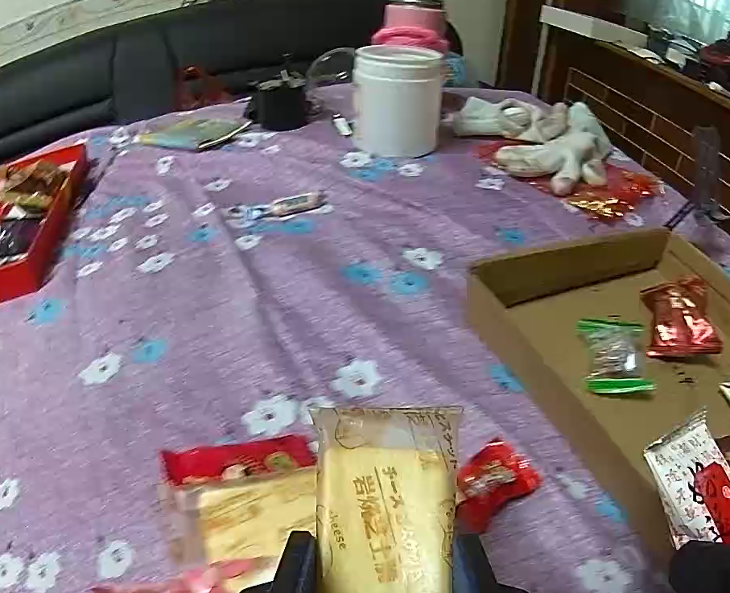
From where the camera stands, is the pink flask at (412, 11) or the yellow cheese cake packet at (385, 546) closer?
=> the yellow cheese cake packet
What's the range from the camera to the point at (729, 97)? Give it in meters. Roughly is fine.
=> approximately 0.80 metres
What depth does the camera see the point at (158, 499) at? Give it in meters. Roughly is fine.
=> approximately 0.20 metres
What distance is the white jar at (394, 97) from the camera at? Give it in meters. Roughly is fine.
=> approximately 0.45 metres
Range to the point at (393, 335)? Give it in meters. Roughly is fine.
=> approximately 0.28 metres
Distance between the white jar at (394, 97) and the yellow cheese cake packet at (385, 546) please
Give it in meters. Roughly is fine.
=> approximately 0.42 metres
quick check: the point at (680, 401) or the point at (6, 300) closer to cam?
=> the point at (680, 401)
